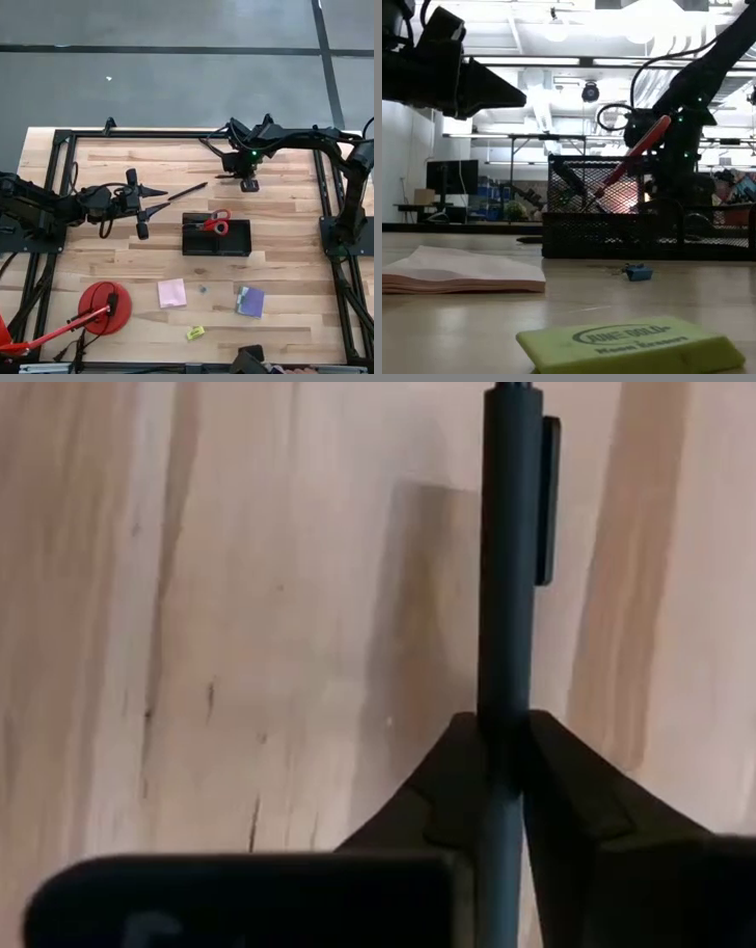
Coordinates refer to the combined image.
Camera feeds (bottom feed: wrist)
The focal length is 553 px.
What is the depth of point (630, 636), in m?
0.117
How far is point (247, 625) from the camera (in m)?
0.116
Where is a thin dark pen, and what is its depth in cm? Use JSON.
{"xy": [508, 557], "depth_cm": 9.4}
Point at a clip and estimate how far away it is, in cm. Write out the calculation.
Position in the image: (547, 490)
Endpoints: (545, 585), (552, 417)
Size in the image = sqrt((552 - 545)^2 + (585 - 417)^2) = 168 px
Real size: about 3.0 cm
Distance from the camera = focal length * real size / size in the image = 553 * 3.0 / 168 = 9.9 cm
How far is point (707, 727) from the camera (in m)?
0.119
